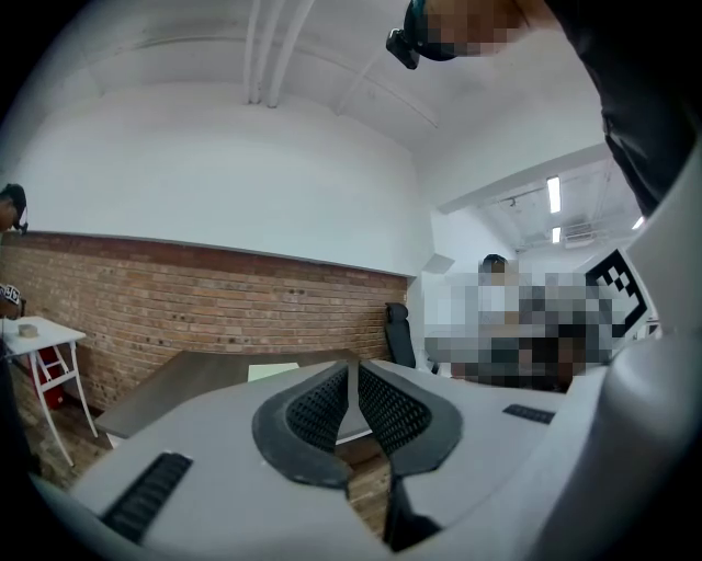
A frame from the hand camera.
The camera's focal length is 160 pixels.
The 3D distance between the surface at column 393, row 228 and the surface at column 291, row 283 comes to 3.4 feet.
The 3D distance between the surface at column 429, row 165 and the surface at column 226, row 250 comes to 7.3 feet.
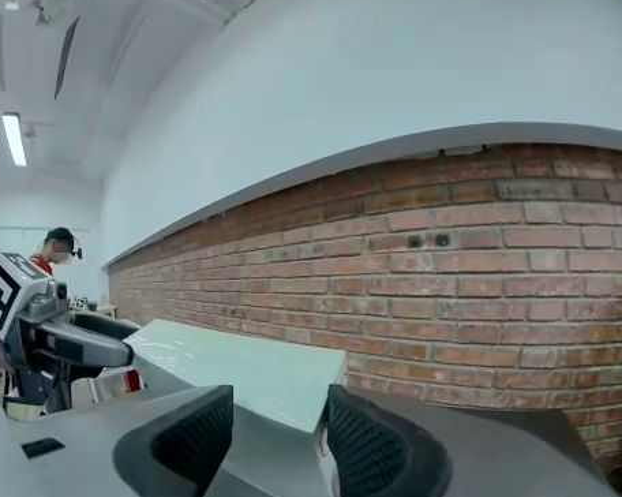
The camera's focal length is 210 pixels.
The 3D distance between the surface at column 214, row 374 and the surface at column 317, row 376 comes to 0.2 feet.
The 3D distance between the surface at column 345, row 98 and the box located at column 244, row 367 comes to 2.2 feet.
